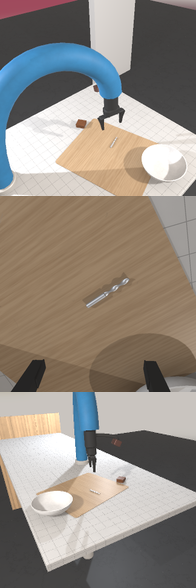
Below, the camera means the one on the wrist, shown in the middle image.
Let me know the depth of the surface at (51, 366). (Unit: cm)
~27.0cm
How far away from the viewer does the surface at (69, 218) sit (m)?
~0.185m
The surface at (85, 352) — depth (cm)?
~25.9cm
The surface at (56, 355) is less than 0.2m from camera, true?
no
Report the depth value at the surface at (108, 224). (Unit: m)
~0.187m
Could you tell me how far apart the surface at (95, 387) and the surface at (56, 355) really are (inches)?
~3.3in
